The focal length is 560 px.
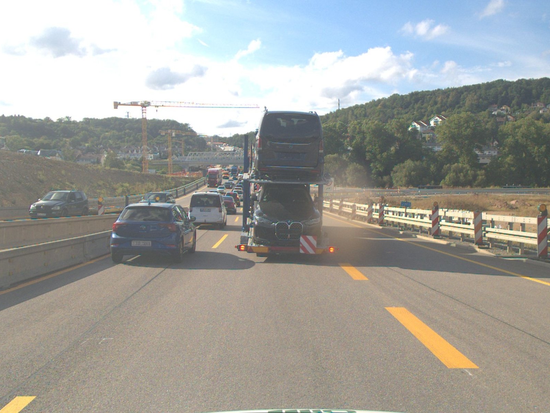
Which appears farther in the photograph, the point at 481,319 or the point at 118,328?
the point at 481,319

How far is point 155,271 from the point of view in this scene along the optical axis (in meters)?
12.4

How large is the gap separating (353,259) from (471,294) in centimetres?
567

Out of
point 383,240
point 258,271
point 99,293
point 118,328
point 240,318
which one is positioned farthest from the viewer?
point 383,240

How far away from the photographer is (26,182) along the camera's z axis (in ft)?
157

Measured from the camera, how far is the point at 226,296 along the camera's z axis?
909 centimetres

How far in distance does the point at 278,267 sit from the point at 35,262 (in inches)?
210

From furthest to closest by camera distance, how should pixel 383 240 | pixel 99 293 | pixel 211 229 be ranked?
pixel 211 229 → pixel 383 240 → pixel 99 293

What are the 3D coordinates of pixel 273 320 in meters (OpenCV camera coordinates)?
(-0.02, 1.43, 7.34)

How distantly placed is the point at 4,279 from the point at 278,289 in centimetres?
473

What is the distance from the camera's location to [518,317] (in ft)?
25.1

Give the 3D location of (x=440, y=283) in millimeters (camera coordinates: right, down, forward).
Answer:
(3211, 1426, 10713)

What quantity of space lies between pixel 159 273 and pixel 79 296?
3.63 metres

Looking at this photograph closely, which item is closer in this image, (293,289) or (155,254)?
(293,289)

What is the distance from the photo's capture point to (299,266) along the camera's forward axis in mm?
13328

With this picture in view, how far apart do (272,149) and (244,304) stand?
6720 millimetres

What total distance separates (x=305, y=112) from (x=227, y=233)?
12.2m

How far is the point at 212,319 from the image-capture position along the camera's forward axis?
7316 mm

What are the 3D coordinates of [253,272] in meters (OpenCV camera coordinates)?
(-0.46, 1.38, 12.17)

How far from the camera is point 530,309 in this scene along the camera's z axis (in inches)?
321

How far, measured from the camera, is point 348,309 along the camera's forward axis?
8.05 meters

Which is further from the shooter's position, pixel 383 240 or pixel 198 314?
pixel 383 240

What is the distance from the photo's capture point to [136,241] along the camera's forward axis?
12883mm
